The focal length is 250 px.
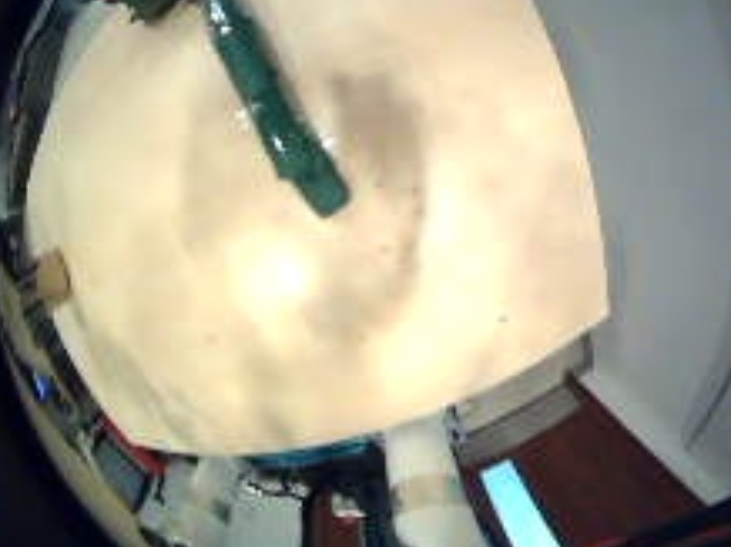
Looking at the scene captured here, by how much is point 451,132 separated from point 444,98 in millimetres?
34

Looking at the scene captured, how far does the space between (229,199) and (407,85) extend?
0.208 meters

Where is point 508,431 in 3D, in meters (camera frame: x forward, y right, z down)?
(1.218, 0.744, 0.971)

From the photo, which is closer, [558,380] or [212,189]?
[212,189]

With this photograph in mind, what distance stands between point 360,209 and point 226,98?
181mm

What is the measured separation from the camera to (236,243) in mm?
258

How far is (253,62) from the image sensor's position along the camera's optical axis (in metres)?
0.165

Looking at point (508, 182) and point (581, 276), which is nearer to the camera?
point (508, 182)

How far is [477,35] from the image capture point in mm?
163

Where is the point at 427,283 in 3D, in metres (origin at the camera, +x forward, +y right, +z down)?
(0.260, 0.063, 0.012)

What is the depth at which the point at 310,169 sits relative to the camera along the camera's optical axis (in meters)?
0.198

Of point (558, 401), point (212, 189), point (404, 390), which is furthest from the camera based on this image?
point (558, 401)

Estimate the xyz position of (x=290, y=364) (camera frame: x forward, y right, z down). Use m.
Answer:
(0.307, -0.093, 0.109)

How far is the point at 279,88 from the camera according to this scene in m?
0.180

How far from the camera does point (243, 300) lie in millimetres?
281

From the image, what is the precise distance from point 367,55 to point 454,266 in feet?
0.757

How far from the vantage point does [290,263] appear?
0.261 metres

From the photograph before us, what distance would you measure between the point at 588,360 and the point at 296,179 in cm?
172.9

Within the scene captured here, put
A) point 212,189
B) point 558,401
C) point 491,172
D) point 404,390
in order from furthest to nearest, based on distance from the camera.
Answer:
point 558,401, point 404,390, point 212,189, point 491,172

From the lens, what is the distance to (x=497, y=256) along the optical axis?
0.804ft

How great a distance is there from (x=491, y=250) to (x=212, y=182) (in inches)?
11.81

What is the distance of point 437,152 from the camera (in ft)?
0.696

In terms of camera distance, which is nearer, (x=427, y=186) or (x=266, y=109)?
(x=266, y=109)
